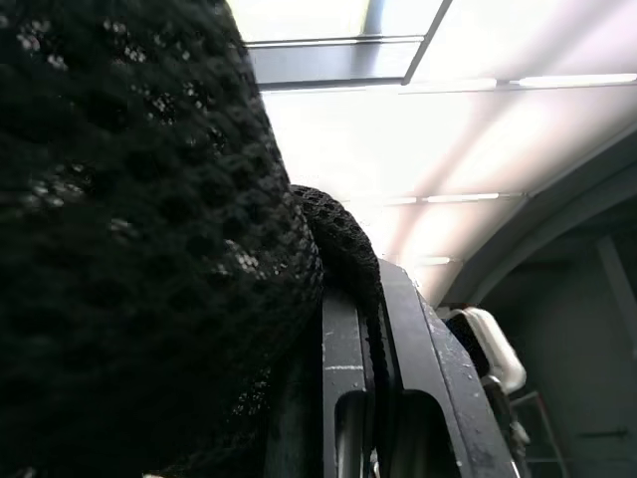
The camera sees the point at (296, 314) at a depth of 66 mm.
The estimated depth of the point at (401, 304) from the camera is 73 mm.
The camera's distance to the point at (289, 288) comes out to 63 mm.
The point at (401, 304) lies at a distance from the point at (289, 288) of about 23 mm.
